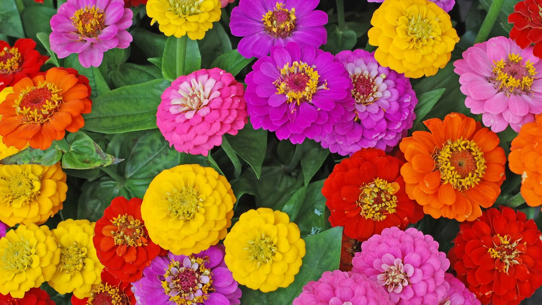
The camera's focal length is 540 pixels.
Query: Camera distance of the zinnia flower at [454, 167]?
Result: Somewhere near 30.8cm.
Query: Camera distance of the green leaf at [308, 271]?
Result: Somewhere near 32.0cm.
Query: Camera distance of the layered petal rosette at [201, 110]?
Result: Somewhere near 30.6cm.
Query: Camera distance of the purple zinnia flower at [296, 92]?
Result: Somewhere near 31.0cm.
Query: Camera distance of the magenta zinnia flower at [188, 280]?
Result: Somewhere near 31.7cm.
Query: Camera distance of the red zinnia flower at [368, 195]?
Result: Somewhere near 31.8cm.
